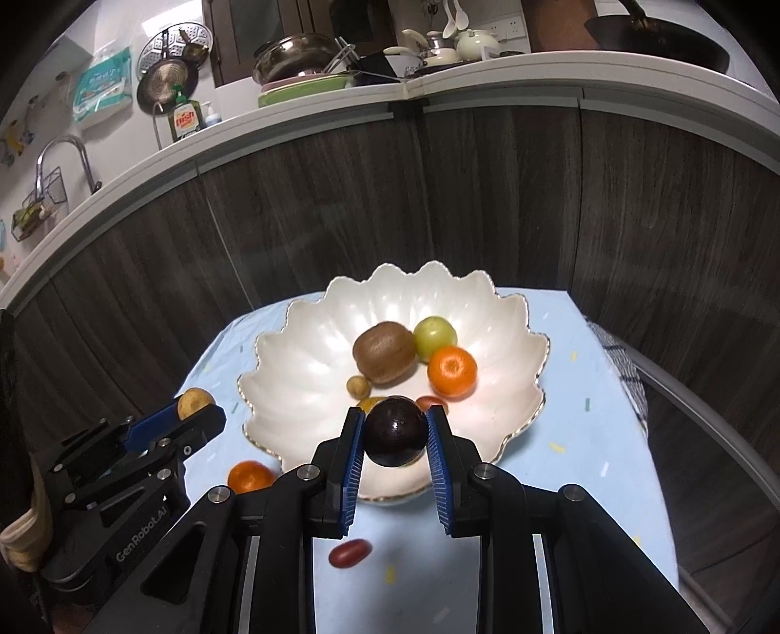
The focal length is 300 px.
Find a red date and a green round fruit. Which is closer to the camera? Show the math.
Red date: pixel (353, 551), depth: about 18.0 cm
Green round fruit: pixel (434, 333), depth: about 29.9 cm
Compare the depths: 18.0 < 29.9
Closer to the camera: red date
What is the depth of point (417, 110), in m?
0.497
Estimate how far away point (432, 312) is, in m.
0.359
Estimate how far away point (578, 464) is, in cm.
20.5
